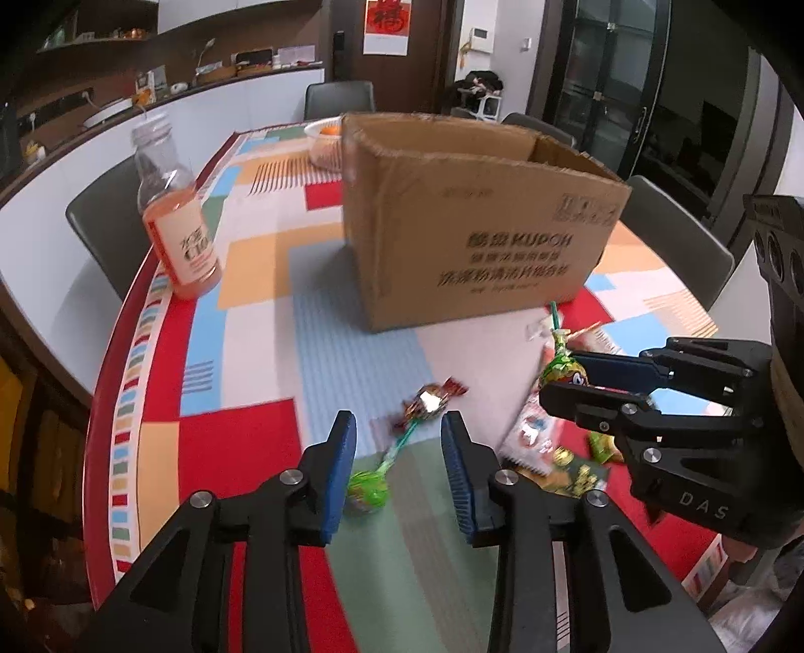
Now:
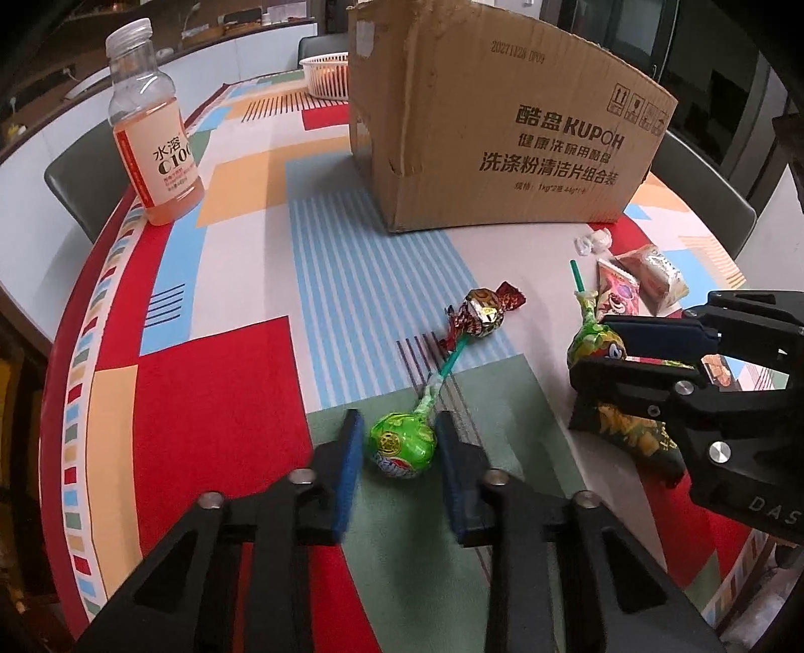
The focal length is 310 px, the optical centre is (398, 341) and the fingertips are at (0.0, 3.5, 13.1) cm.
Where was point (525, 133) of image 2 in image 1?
[476, 253]
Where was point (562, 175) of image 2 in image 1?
[513, 277]
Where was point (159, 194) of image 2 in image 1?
[185, 276]
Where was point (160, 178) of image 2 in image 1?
[186, 263]
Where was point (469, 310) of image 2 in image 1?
[420, 401]
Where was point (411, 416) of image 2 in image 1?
[374, 474]
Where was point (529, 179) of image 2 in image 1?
[483, 285]
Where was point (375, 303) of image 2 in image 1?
[356, 390]
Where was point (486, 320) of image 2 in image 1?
[432, 408]
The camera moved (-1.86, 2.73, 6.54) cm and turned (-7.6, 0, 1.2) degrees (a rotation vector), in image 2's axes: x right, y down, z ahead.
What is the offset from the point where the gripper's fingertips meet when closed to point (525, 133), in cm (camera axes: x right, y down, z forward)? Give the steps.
Match in image 1: (476, 253)
Lens distortion: too large to triangulate
Depth ≈ 13.8 cm
Right of the camera ≈ 7.4 cm
Down from the camera ≈ -12.0 cm
Offset = (right, down, depth) - fingertips = (7.4, -12.0, 13.8) - (0.0, 3.5, 13.1) = (7.4, -15.5, 0.7) cm
Between the fingers? no
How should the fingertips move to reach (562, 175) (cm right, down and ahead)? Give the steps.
Match in image 1: (513, 277)
Lens distortion: too large to triangulate
Depth ≈ 17.0 cm
Right of the camera ≈ 11.4 cm
Down from the camera ≈ -11.6 cm
Offset = (right, down, depth) - fingertips = (11.4, -11.6, 17.0) - (0.0, 3.5, 13.1) = (11.4, -15.1, 3.9) cm
Between the fingers? no
